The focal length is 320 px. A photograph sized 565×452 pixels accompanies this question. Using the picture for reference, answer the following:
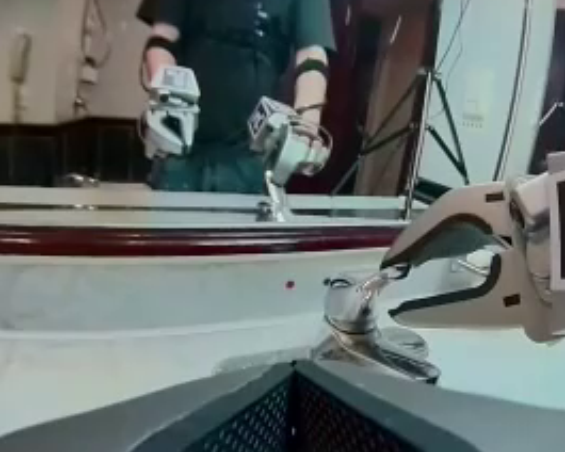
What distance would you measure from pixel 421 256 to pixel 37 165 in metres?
1.811

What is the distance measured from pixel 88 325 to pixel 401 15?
1863 millimetres

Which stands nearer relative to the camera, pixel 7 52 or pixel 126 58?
pixel 7 52

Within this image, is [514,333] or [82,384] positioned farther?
[514,333]

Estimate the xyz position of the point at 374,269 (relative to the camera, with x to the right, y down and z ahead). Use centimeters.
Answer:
(13.1, 6.4, 44.7)

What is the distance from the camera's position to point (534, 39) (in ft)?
2.250

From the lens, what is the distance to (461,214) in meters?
0.216

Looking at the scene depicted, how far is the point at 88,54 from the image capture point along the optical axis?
1649 millimetres

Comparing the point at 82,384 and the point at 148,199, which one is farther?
the point at 148,199

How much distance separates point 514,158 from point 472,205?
2.659ft

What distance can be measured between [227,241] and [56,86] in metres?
1.577

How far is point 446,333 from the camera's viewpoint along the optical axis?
16.60 inches

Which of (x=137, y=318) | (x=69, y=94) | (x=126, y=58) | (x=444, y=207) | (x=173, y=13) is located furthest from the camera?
(x=126, y=58)

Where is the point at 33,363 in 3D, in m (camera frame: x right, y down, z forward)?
(-0.255, 0.145, 0.272)

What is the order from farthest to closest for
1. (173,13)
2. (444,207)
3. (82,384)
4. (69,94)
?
(69,94), (173,13), (82,384), (444,207)

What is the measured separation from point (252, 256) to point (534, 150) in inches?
33.73

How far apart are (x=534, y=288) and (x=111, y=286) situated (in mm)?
367

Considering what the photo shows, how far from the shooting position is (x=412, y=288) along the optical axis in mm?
495

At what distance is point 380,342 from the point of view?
302mm

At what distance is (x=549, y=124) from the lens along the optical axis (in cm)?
68.9

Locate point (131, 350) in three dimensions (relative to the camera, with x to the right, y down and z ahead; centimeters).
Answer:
(-16.4, 13.7, 32.2)

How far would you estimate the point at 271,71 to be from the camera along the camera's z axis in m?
0.853

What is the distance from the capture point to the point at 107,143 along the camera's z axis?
192.5 cm
